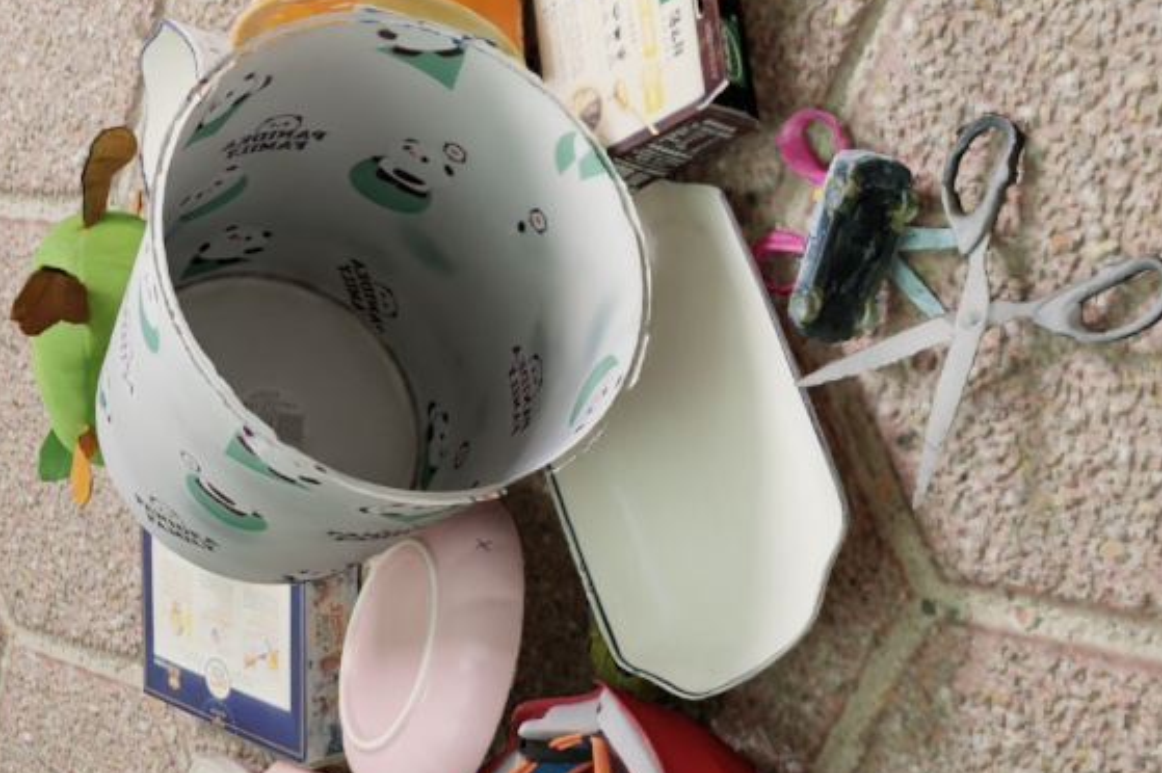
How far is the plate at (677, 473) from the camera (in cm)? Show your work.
Endpoints: (634, 196), (799, 641)
Real span ≈ 23.4 cm
Apparent span = √((799 − 634)² + (641 − 196)²) = 475 px
Focal length ≈ 1910 px
Distance from the camera = focal length × real span / apparent span = 1910 × 23.4 / 475 = 94.1 cm
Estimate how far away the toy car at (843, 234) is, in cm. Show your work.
Endpoints: (885, 155), (821, 344)
Real span ≈ 9.1 cm
Apparent span = √((885 − 821)² + (344 − 155)²) = 200 px
Distance from the camera = focal length × real span / apparent span = 1910 × 9.1 / 200 = 86.9 cm
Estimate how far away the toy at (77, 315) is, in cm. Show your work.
Endpoints: (111, 126), (44, 480)
Real span ≈ 21.9 cm
Apparent span = √((111 − 44)² + (480 − 126)²) = 360 px
Distance from the camera = focal length × real span / apparent span = 1910 × 21.9 / 360 = 116.2 cm
